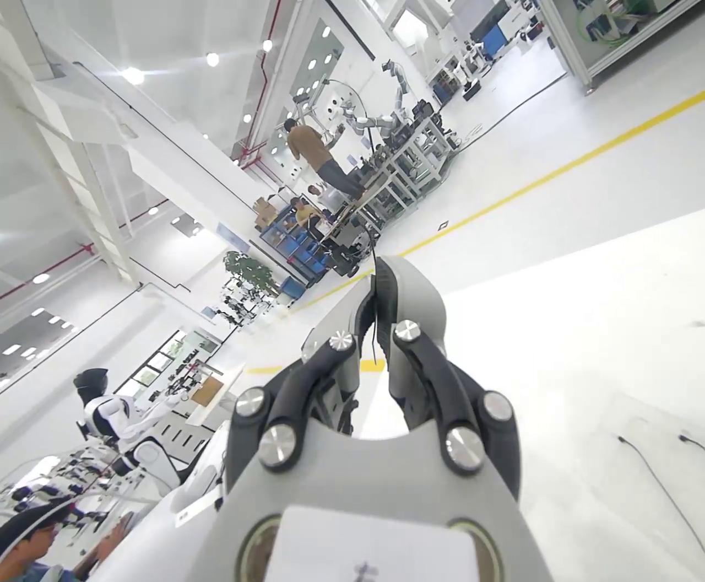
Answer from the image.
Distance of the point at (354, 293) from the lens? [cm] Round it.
11 cm
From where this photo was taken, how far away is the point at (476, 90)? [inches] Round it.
200 in
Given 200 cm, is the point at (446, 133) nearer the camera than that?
nope
